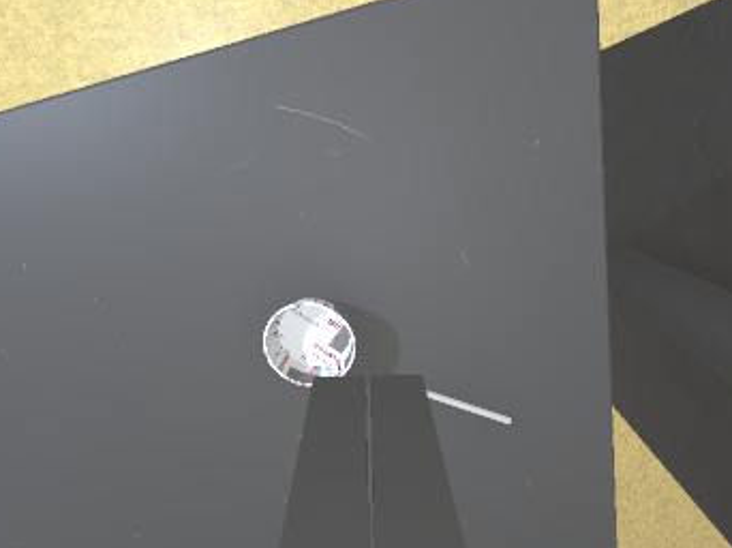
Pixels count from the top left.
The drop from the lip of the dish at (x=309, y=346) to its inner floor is 0.7 inches.
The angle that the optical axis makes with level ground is 74°.
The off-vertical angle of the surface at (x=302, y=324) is 90°.
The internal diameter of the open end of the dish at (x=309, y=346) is 2.1 inches.
